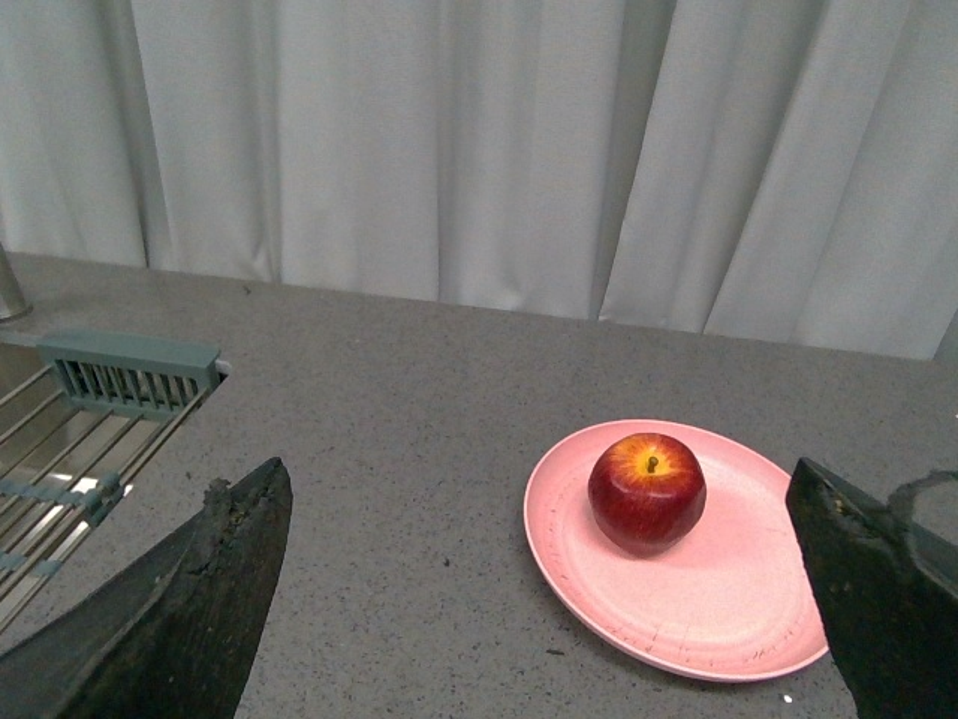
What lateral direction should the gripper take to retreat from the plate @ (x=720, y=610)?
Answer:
left
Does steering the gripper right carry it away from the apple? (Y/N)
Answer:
N
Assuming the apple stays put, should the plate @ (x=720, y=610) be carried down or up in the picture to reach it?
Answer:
up
